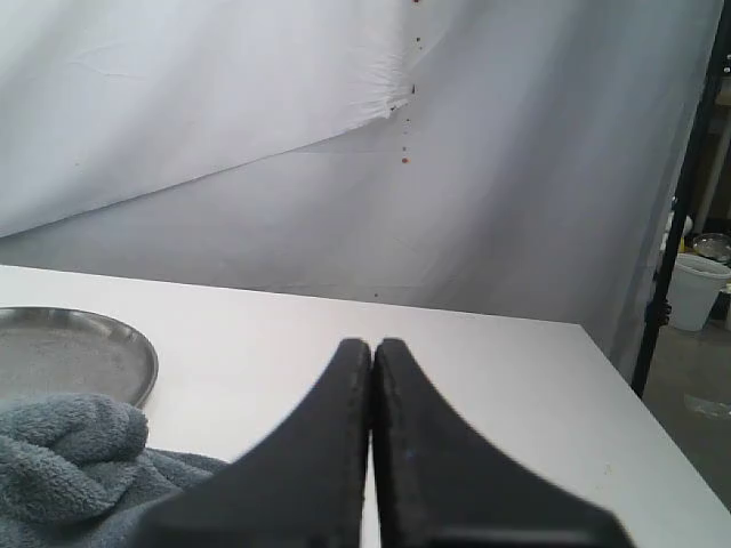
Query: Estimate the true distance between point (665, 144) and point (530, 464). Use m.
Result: The distance of point (665, 144) from point (530, 464) is about 0.701 meters.
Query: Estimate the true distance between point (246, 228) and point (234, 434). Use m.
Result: The distance of point (246, 228) from point (234, 434) is about 0.558 meters.
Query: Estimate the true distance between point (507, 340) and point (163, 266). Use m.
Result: The distance of point (507, 340) from point (163, 266) is about 0.611 meters.
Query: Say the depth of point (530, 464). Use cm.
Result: Measured from the camera, point (530, 464) is 45.7 centimeters away.
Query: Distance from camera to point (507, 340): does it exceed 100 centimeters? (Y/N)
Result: N.
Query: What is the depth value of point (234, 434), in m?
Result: In camera coordinates, point (234, 434) has a depth of 0.447 meters.
